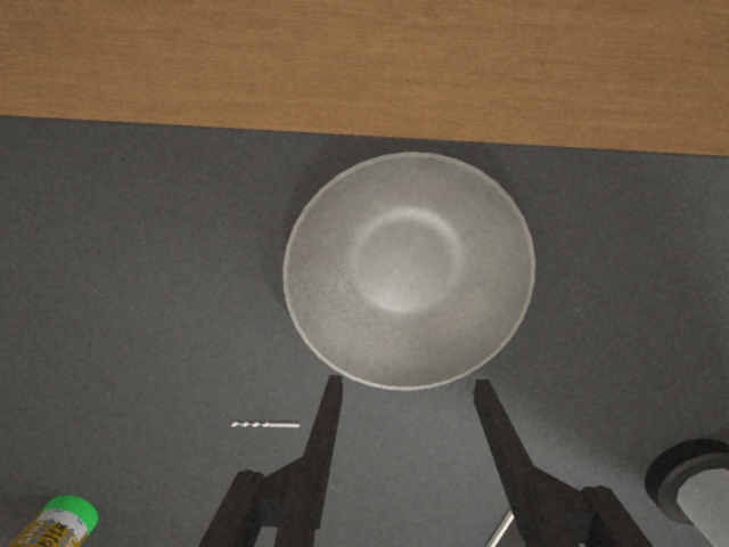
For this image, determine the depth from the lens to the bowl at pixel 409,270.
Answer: 11.2 inches
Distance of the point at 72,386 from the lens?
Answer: 13.0 inches
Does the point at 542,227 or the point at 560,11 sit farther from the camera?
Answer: the point at 560,11
